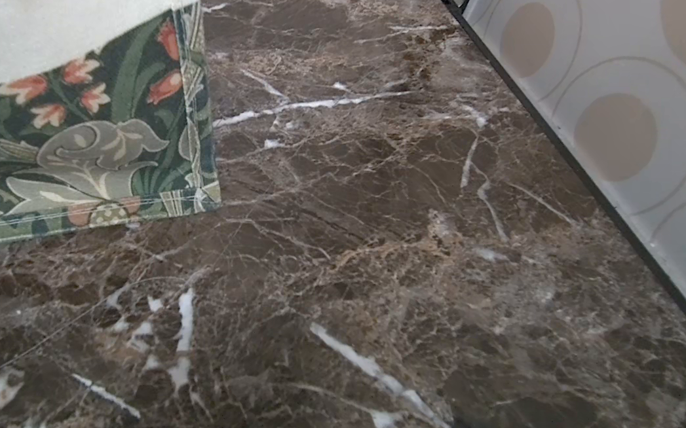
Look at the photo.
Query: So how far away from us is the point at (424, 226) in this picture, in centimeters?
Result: 24.4 centimeters.
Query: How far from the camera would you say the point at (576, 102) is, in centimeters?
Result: 38.9 centimeters.
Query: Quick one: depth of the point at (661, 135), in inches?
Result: 13.4 inches.
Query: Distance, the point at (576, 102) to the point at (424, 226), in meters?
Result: 0.214 meters.
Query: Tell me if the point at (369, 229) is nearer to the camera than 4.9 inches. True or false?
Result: False.
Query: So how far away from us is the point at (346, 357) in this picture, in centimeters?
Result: 19.0 centimeters.
